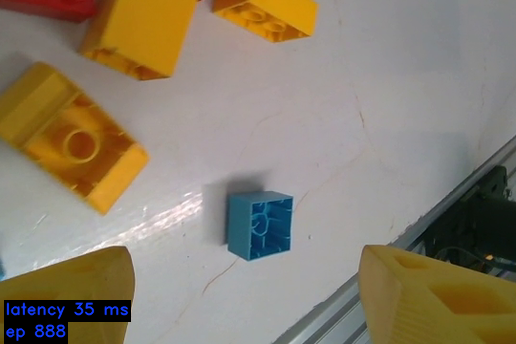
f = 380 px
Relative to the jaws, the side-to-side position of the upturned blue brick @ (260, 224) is 1.0 centimeters right.
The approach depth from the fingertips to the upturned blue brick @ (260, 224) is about 10.3 centimeters.
